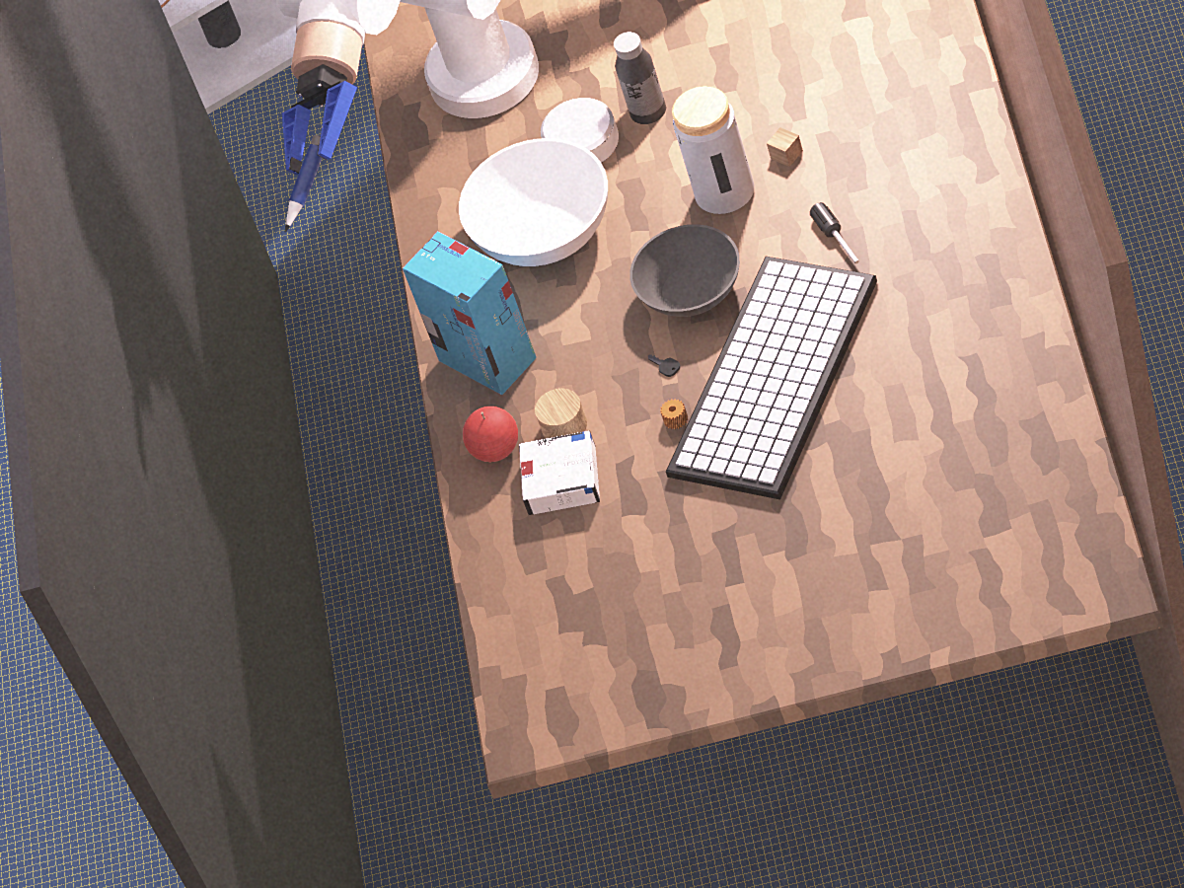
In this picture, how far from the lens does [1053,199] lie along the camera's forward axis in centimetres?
435.9

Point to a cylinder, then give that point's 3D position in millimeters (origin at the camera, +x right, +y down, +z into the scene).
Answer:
(560, 413), at (-33, -32, 4456)

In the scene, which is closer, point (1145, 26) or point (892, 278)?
point (892, 278)

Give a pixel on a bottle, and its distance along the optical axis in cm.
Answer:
(638,80), 467.3 cm

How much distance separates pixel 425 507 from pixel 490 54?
1.05 m

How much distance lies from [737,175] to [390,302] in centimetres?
138.8

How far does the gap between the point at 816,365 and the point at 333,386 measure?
4.928 ft

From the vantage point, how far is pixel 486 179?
4671mm

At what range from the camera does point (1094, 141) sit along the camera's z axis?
578.7cm

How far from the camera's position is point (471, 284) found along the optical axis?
174.11 inches

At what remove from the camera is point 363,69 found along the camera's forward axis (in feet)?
20.28

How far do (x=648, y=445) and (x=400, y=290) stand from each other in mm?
1506

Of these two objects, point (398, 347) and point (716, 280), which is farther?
point (398, 347)

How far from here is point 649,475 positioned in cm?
442.3

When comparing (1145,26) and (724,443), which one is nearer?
(724,443)

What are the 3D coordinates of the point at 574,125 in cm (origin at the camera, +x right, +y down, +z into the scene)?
(-1.9, -35.9, 470.5)

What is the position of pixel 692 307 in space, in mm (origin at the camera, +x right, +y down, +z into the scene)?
(108, -147, 4497)

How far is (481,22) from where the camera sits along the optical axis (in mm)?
4716

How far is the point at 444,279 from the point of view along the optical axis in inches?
174.60
